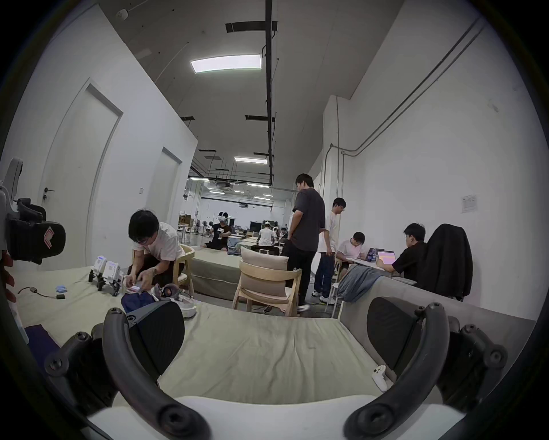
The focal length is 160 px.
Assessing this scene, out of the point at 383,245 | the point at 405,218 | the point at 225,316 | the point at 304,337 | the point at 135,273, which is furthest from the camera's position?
the point at 383,245

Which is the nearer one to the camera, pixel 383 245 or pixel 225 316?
pixel 225 316

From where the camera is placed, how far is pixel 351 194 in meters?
3.573

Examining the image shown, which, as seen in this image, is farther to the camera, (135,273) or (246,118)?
(246,118)

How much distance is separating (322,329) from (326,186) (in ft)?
12.058

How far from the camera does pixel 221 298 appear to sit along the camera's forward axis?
191.0 centimetres

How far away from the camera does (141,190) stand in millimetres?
2136

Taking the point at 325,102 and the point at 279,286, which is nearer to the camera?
the point at 279,286

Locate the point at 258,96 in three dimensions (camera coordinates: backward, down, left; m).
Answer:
(-4.317, -4.080, 0.511)

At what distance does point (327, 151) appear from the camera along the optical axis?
4.118 m

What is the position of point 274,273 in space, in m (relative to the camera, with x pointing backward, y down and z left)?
(-1.212, 0.406, -0.001)

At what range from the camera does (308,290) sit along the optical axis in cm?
294.9

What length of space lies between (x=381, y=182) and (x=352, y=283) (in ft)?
8.373

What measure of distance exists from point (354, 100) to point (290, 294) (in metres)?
5.210

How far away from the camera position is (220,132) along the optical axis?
663.6cm

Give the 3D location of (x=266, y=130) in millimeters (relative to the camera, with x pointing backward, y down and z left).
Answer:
(-6390, -3903, 366)

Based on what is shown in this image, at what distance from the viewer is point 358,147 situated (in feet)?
11.382

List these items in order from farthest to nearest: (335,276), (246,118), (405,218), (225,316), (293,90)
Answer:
(246,118), (293,90), (335,276), (405,218), (225,316)

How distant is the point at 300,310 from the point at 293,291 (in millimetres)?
815

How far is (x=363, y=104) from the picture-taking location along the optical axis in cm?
304.8

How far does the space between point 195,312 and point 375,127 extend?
13.333 ft

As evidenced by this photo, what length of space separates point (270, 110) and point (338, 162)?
207.6 centimetres

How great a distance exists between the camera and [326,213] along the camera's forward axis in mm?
3724
